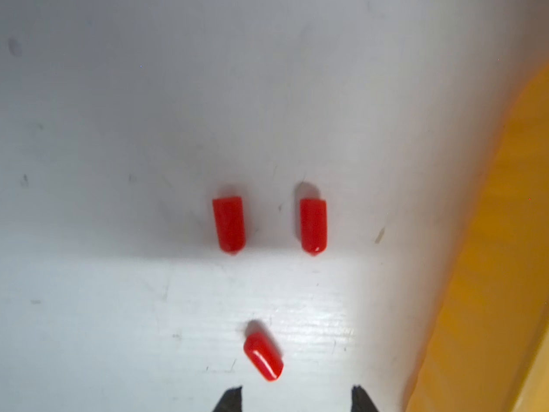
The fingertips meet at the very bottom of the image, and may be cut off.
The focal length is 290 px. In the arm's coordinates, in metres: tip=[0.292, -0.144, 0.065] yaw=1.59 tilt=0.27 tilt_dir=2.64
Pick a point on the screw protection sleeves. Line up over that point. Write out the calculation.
Screw protection sleeves: pixel (264, 356)
Going straight down, the gripper lands at: (282, 316)
Error right in the image ≈ -0.010 m
Error up in the image ≈ -0.016 m
Image right, in the arm's axes = (cos(yaw), sin(yaw)) = (cos(1.59), sin(1.59)) = (-0.019, 1.000)
Image up, in the arm's axes = (-sin(yaw), cos(yaw)) = (-1.000, -0.019)
Move = error right * image right + error up * image up = -0.010 * (-0.019, 1.000) + (-0.016) * (-1.000, -0.019) = (0.016, -0.010) m
Goal = tip + move = (0.292, -0.144) + (0.016, -0.010) = (0.308, -0.154) m
Distance to move = sqrt(0.016^2 + (-0.010)^2) = 0.019 m
Already lined up (within 0.02 m)? 0.019 < 0.02, so yes
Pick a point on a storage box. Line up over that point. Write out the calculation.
Storage box: pixel (516, 249)
Going straight down, the gripper lands at: (282, 316)
Error right in the image ≈ 0.084 m
Error up in the image ≈ 0.041 m
Image right, in the arm's axes = (cos(yaw), sin(yaw)) = (cos(1.59), sin(1.59)) = (-0.019, 1.000)
Image up, in the arm's axes = (-sin(yaw), cos(yaw)) = (-1.000, -0.019)
Move = error right * image right + error up * image up = 0.084 * (-0.019, 1.000) + 0.041 * (-1.000, -0.019) = (-0.043, 0.083) m
Goal = tip + move = (0.292, -0.144) + (-0.043, 0.083) = (0.249, -0.061) m
Distance to move = sqrt((-0.043)^2 + 0.083^2) = 0.093 m
Already lined up (within 0.02 m)? 0.093 >= 0.02, so no
